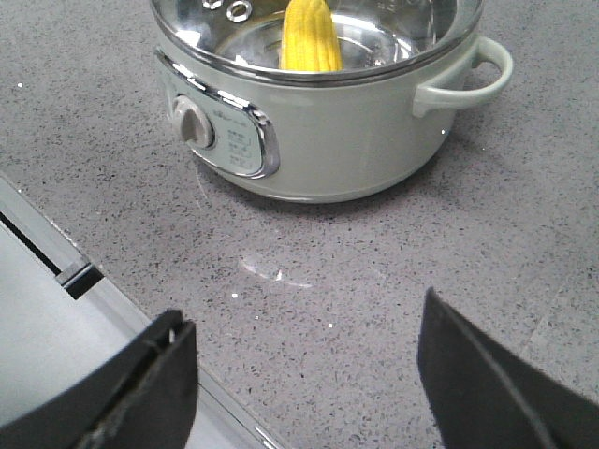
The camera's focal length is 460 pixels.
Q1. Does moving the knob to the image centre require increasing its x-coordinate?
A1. Yes

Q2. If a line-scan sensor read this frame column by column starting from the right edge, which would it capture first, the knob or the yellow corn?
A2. The yellow corn

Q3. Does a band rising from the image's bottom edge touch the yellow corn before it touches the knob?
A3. No

